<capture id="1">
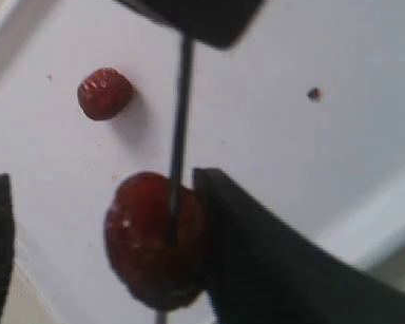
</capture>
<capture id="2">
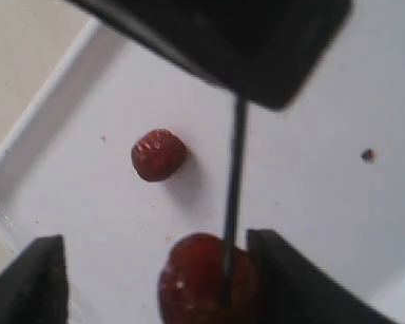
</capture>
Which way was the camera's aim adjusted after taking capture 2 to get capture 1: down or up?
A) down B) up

A

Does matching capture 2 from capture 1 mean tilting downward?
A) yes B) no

B

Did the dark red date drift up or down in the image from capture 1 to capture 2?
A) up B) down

B

